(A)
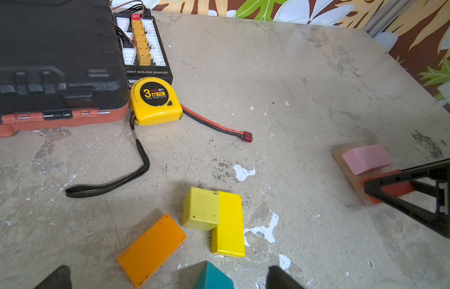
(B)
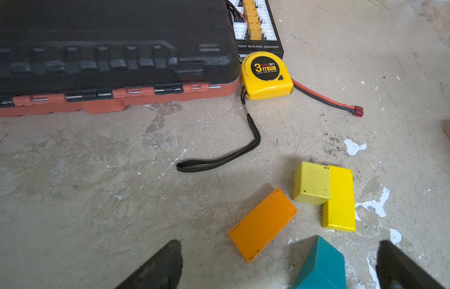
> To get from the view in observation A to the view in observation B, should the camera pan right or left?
left
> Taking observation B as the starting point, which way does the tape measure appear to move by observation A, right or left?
left
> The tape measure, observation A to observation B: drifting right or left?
right
